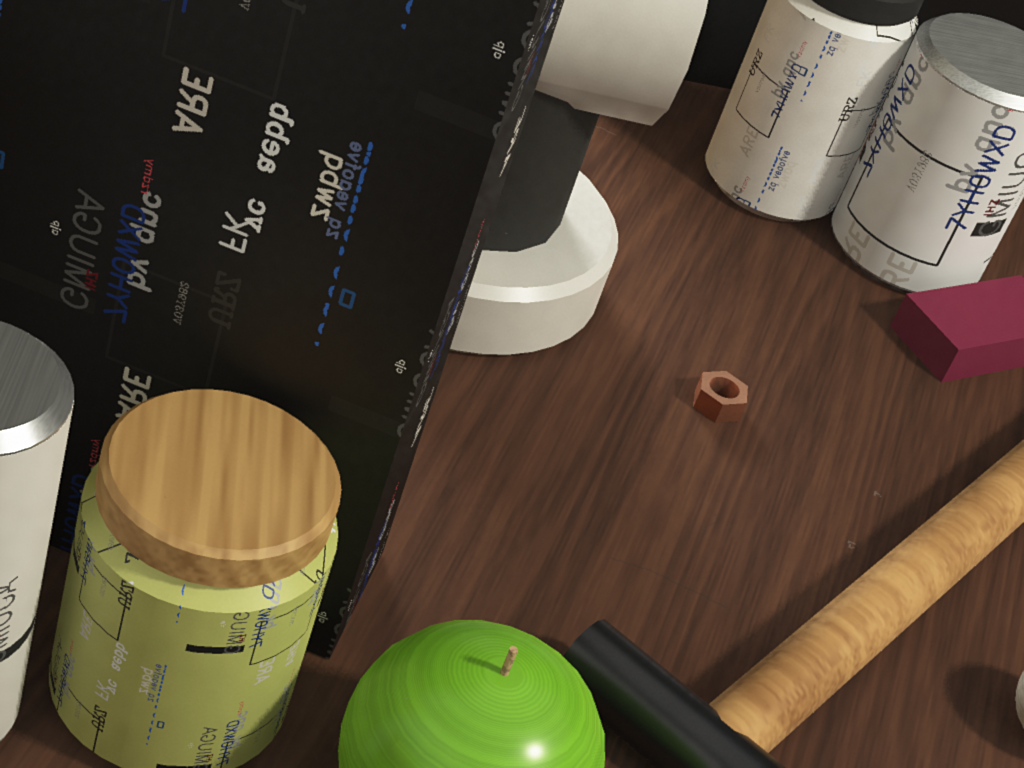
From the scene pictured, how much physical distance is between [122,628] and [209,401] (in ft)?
0.231

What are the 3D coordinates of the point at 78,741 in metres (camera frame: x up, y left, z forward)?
(-0.108, 0.131, 0.605)

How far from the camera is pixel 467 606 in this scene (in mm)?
692

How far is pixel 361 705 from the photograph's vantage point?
0.578m

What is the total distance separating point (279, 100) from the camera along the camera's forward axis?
0.537 metres

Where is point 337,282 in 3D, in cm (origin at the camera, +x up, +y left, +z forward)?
(2.9, 4.9, 56.7)

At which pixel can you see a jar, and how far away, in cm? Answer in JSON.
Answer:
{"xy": [193, 581], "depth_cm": 54.7}

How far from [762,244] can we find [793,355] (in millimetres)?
78

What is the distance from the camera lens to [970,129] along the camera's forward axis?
0.856 metres

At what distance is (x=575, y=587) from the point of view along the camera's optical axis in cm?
71.3

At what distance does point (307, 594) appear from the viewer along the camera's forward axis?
0.568 m

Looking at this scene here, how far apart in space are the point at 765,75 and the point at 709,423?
179 mm

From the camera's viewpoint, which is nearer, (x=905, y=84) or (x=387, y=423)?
(x=387, y=423)

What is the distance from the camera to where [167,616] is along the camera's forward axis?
1.813 feet

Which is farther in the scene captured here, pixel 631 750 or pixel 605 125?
pixel 605 125

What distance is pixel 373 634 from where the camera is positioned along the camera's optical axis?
2.198 ft

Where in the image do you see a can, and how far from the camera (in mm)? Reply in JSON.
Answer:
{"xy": [940, 159], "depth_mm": 868}

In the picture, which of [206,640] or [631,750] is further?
[631,750]

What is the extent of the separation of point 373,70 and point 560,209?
284 mm
